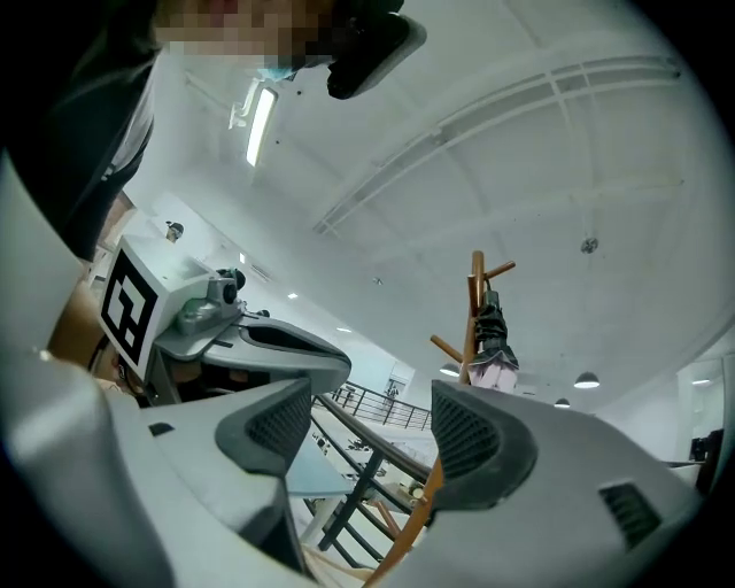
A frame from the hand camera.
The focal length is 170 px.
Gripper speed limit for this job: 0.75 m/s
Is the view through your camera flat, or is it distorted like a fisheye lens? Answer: Distorted, like a fisheye
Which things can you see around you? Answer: A wooden coat rack with a dark folded item hanging on it, a black and white square marker, dark railings, ceiling lamps, a person and gripper jaws are in view.
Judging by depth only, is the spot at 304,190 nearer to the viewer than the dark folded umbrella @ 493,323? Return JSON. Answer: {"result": false}
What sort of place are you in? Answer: You are indoors, in a large white room with a high ceiling and dark railings.
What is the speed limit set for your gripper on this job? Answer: 0.75 m/s
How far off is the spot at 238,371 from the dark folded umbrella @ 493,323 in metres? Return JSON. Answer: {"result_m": 0.4}
